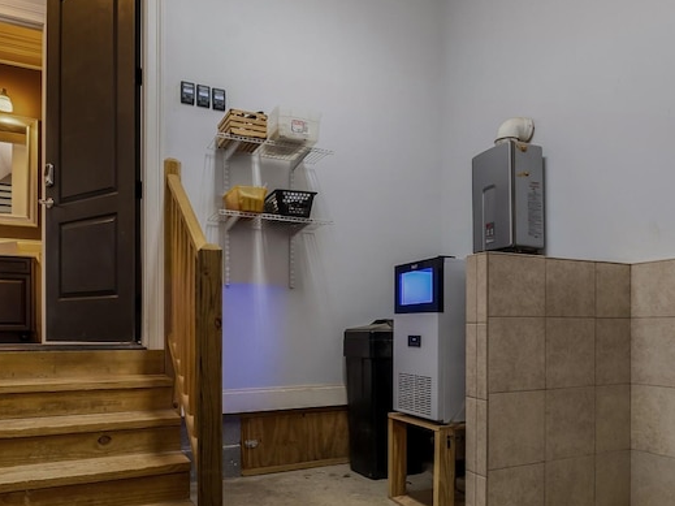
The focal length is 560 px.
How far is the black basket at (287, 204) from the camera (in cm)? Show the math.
Opposite edges: (264, 202), (313, 206)
Actual size ≈ 28.0 cm
Apparent size = √((313 - 264)² + (206 - 202)²) = 49 px
Depth = focal length · actual size / apparent size = 560 · 28.0 / 49 = 320.0 cm
